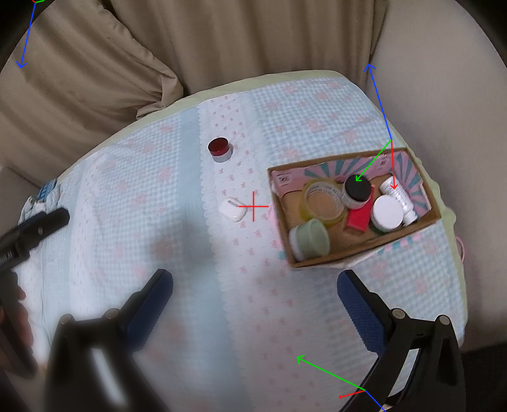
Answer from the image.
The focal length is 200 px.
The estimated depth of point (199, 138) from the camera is 51.8 centimetres.
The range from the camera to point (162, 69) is 49.5 centimetres.
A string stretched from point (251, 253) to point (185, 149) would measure 35.3 centimetres.
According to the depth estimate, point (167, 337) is 33.0 centimetres from the camera.
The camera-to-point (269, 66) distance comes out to 65.6 centimetres.
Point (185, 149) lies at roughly 51.0 centimetres from the camera.
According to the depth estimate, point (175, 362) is 30.6 centimetres from the camera.
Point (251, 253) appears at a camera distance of 37.7 centimetres.
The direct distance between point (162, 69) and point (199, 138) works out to 35.5 centimetres.
